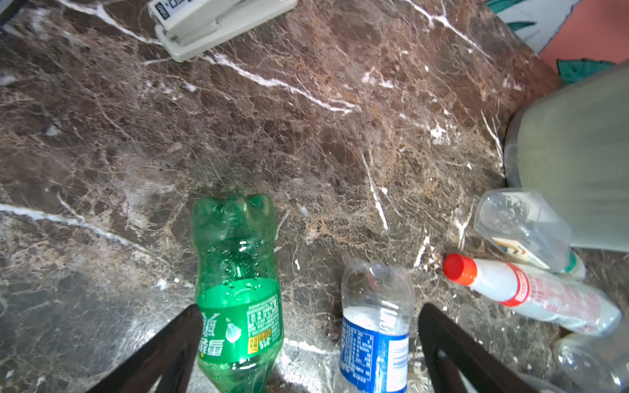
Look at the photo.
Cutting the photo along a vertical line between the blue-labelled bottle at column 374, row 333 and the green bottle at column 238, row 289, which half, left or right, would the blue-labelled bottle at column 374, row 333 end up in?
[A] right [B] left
A
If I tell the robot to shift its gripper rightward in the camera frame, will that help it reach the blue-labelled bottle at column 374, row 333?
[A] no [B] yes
B
